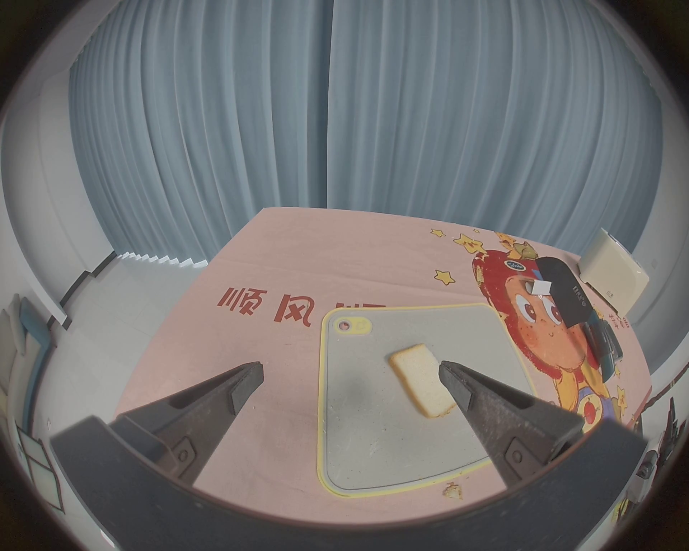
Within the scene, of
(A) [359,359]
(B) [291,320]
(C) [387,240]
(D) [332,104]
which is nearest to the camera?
(A) [359,359]

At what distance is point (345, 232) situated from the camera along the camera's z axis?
0.39 m

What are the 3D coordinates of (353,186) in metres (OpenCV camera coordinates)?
(0.047, -0.454, 0.899)

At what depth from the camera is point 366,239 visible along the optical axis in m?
0.37

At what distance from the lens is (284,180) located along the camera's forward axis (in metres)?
0.90

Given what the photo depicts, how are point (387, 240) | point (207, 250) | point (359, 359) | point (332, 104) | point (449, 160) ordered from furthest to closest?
point (207, 250) → point (449, 160) → point (332, 104) → point (387, 240) → point (359, 359)

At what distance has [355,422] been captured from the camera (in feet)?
0.47

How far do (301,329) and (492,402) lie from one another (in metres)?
0.20

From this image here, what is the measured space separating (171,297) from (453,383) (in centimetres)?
187.0

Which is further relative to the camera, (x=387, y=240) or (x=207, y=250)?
(x=207, y=250)

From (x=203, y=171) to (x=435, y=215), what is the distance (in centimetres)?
139.8

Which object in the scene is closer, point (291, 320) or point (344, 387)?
point (344, 387)

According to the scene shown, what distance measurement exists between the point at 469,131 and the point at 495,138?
5.74 inches

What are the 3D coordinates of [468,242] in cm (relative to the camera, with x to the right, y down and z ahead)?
(29.5, -7.8, 38.9)

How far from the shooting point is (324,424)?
0.464 ft

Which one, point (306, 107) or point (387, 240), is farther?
point (306, 107)

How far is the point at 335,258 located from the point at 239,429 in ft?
0.89

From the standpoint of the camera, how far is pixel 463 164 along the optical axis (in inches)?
28.54

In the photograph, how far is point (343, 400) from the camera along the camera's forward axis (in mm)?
159

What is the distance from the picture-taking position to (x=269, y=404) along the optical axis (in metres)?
0.15

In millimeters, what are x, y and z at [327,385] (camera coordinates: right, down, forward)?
(-17, 109, 169)

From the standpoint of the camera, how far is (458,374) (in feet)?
0.24

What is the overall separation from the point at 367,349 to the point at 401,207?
0.92 metres
